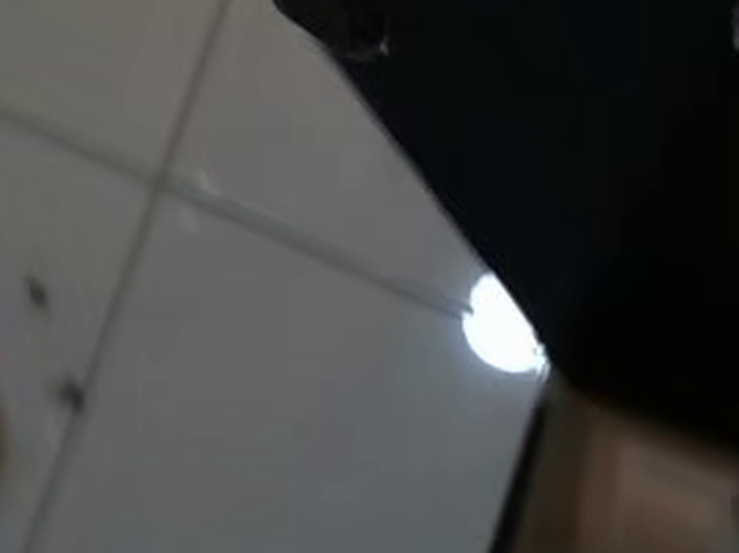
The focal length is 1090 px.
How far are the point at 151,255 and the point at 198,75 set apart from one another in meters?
0.13

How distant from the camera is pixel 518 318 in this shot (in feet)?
2.30

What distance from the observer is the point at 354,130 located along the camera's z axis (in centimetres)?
69.0

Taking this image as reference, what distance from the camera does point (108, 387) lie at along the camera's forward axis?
794 mm

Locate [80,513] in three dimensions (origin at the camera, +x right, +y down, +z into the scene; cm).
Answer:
(-20.9, 17.1, 83.7)

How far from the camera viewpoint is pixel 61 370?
79.5 centimetres

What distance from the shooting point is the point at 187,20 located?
27.65 inches

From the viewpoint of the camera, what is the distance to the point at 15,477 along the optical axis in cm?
82.5

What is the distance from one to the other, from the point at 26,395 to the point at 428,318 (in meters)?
0.30

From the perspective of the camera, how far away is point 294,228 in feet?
2.37

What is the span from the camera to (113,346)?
78.2 cm

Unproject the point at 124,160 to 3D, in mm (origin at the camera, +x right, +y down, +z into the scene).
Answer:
(-163, -79, 741)

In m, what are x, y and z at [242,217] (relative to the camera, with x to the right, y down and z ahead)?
(-0.083, -0.040, 0.729)

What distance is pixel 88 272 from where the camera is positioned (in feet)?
2.53
